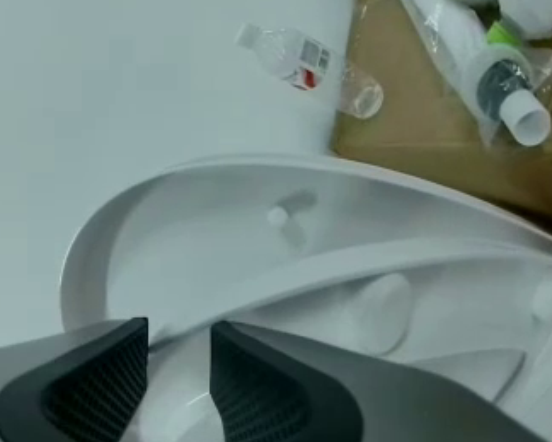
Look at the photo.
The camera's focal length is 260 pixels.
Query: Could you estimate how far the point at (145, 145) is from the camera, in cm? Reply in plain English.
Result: The z-distance from the camera to the point at (145, 145) is 36.6 cm.
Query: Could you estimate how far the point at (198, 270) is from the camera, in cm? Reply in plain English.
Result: The z-distance from the camera to the point at (198, 270) is 20.9 cm.
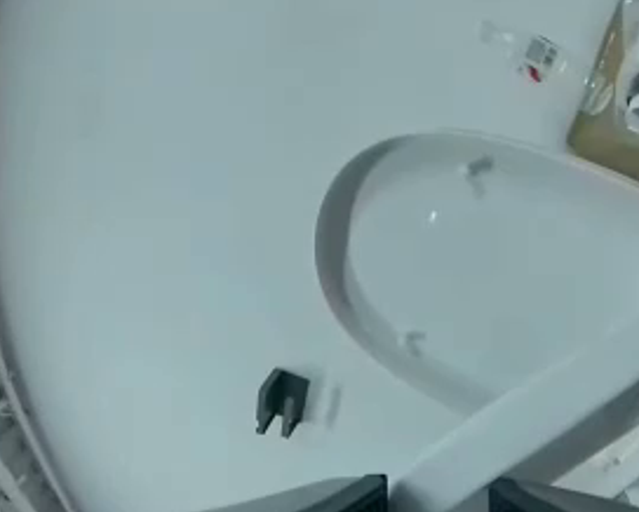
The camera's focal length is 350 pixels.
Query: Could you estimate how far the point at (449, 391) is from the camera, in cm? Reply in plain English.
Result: The z-distance from the camera to the point at (449, 391) is 46.0 cm.
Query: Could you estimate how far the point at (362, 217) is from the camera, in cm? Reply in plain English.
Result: The z-distance from the camera to the point at (362, 217) is 47.8 cm.
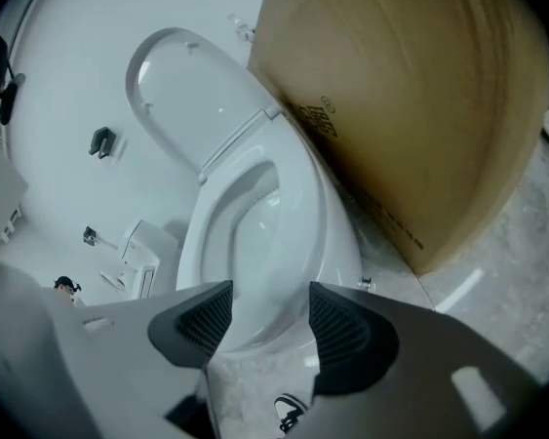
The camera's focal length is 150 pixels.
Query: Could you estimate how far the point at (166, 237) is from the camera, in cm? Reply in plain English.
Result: The z-distance from the camera to the point at (166, 237) is 84.0 cm.
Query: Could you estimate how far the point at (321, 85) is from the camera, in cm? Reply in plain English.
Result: The z-distance from the camera to the point at (321, 85) is 16.6 cm.
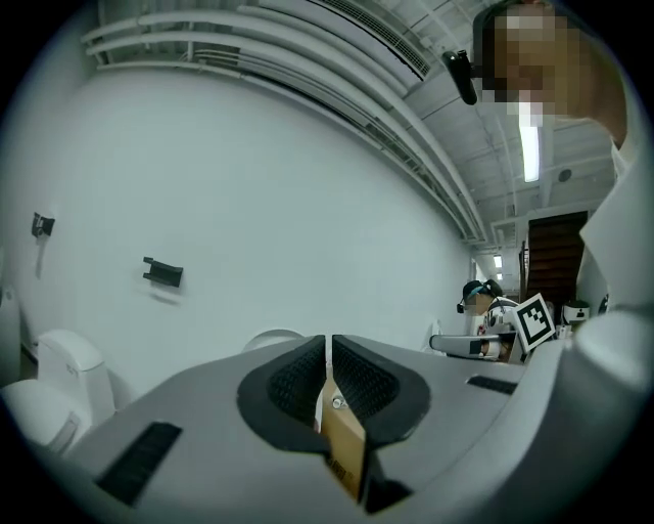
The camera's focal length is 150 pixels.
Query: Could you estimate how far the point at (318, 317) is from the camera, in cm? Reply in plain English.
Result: The z-distance from the camera to the point at (318, 317) is 87.0 cm.
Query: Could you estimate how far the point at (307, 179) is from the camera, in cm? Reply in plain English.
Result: The z-distance from the camera to the point at (307, 179) is 89.5 cm.
